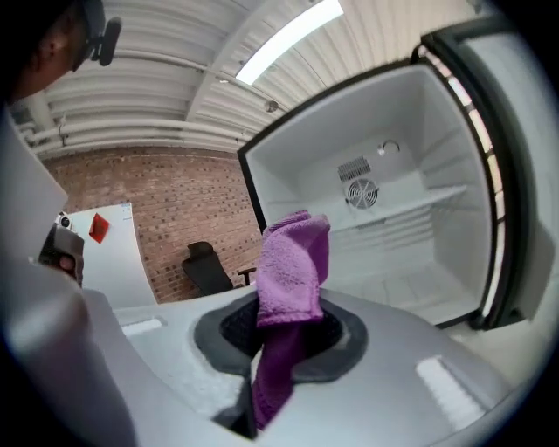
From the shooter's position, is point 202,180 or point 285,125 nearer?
point 285,125

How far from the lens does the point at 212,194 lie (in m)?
1.653

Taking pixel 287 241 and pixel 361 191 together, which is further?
pixel 361 191

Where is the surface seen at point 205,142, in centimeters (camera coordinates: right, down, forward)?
(-107.8, -109.1, 155.0)

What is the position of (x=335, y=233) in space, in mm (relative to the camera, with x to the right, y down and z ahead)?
(166, 42, 391)

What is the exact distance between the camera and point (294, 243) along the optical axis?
0.099 metres

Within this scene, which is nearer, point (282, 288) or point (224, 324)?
point (224, 324)

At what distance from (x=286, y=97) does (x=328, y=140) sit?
211.2cm

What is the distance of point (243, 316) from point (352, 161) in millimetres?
383

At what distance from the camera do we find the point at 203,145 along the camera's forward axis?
1.579 m

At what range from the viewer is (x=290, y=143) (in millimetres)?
244

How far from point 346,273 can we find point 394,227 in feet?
0.668

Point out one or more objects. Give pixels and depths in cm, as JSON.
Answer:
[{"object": "cloth", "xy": [293, 262], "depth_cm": 8.9}, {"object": "fridge", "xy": [383, 226], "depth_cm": 31.7}]

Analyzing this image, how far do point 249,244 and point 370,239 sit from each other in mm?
1754

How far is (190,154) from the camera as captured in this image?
150.3 centimetres

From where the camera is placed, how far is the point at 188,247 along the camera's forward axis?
112.4 cm

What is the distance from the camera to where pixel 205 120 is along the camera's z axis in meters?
1.500

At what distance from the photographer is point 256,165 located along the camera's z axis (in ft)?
0.831
